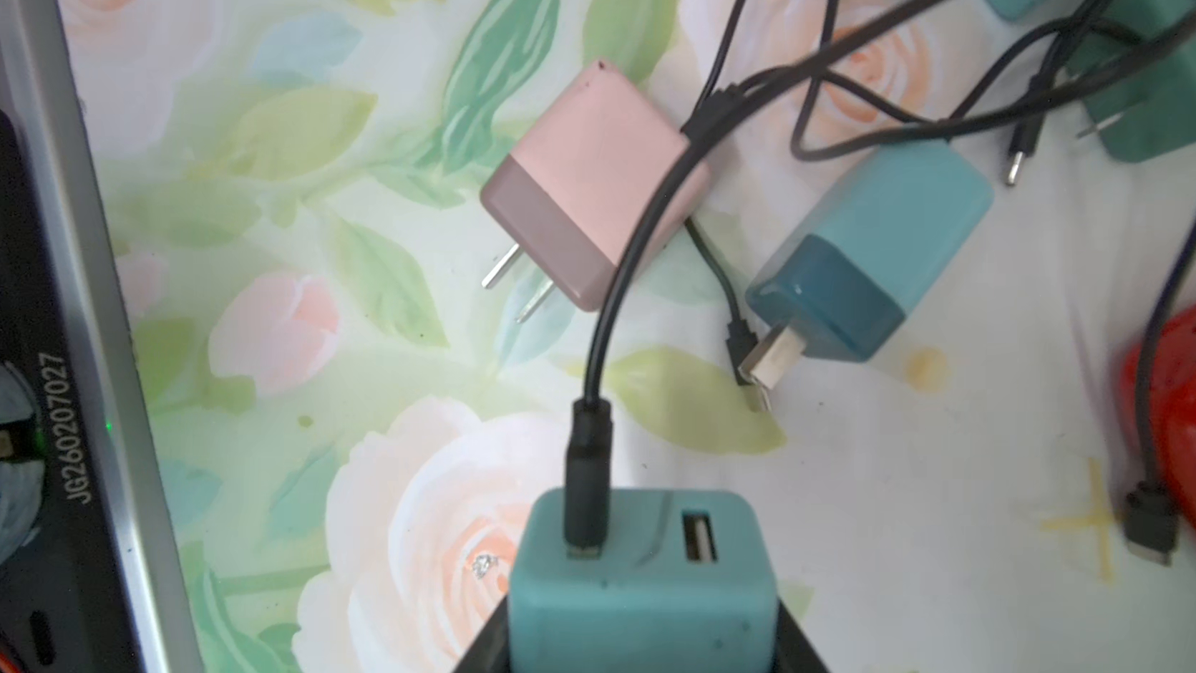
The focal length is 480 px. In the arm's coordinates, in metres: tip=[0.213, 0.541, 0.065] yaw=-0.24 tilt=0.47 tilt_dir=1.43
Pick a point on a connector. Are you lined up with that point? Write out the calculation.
Connector: pixel (1151, 532)
Where the gripper would land: (649, 519)
Error right in the image: about 0.133 m
Error up in the image: about 0.004 m
Image right, in the arm's axes = (cos(yaw), sin(yaw)) = (cos(-0.24), sin(-0.24)) = (0.971, -0.238)
Image up, in the arm's axes = (-sin(yaw), cos(yaw)) = (0.238, 0.971)
Move = error right * image right + error up * image up = 0.133 * (0.971, -0.238) + 0.004 * (0.238, 0.971) = (0.130, -0.028) m
Goal = tip + move = (0.213, 0.541) + (0.130, -0.028) = (0.343, 0.513) m
Length of the move = sqrt(0.130^2 + (-0.028)^2) = 0.133 m
Lined up (within 0.02 m)? 0.133 >= 0.02, so no
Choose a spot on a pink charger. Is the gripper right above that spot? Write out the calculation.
Pink charger: pixel (595, 190)
Where the gripper would land: (649, 519)
Error right in the image: about -0.011 m
Error up in the image: about 0.081 m
Image right, in the arm's axes = (cos(yaw), sin(yaw)) = (cos(-0.24), sin(-0.24)) = (0.971, -0.238)
Image up, in the arm's axes = (-sin(yaw), cos(yaw)) = (0.238, 0.971)
Move = error right * image right + error up * image up = -0.011 * (0.971, -0.238) + 0.081 * (0.238, 0.971) = (0.009, 0.081) m
Goal = tip + move = (0.213, 0.541) + (0.009, 0.081) = (0.222, 0.622) m
Length of the move = sqrt(0.009^2 + 0.081^2) = 0.081 m
Lined up (within 0.02 m)? 0.081 >= 0.02, so no
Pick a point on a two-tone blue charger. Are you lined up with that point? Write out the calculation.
Two-tone blue charger: pixel (866, 253)
Where the gripper would land: (649, 519)
Error right in the image: about 0.044 m
Error up in the image: about 0.066 m
Image right, in the arm's axes = (cos(yaw), sin(yaw)) = (cos(-0.24), sin(-0.24)) = (0.971, -0.238)
Image up, in the arm's axes = (-sin(yaw), cos(yaw)) = (0.238, 0.971)
Move = error right * image right + error up * image up = 0.044 * (0.971, -0.238) + 0.066 * (0.238, 0.971) = (0.058, 0.054) m
Goal = tip + move = (0.213, 0.541) + (0.058, 0.054) = (0.271, 0.595) m
Length of the move = sqrt(0.058^2 + 0.054^2) = 0.079 m
Lined up (within 0.02 m)? 0.079 >= 0.02, so no
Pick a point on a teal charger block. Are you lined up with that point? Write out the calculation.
Teal charger block: pixel (636, 628)
Where the gripper would land: (649, 519)
Error right in the image: about 0.001 m
Error up in the image: about 0.010 m, ignoring height (the point only appears below the landing spot because of the viewpoint)
Image right, in the arm's axes = (cos(yaw), sin(yaw)) = (cos(-0.24), sin(-0.24)) = (0.971, -0.238)
Image up, in the arm's axes = (-sin(yaw), cos(yaw)) = (0.238, 0.971)
Move = error right * image right + error up * image up = 0.001 * (0.971, -0.238) + 0.010 * (0.238, 0.971) = (0.003, 0.009) m
Goal = tip + move = (0.213, 0.541) + (0.003, 0.009) = (0.216, 0.550) m
Length of the move = sqrt(0.003^2 + 0.009^2) = 0.009 m
Lined up (within 0.02 m)? 0.009 < 0.02, so yes
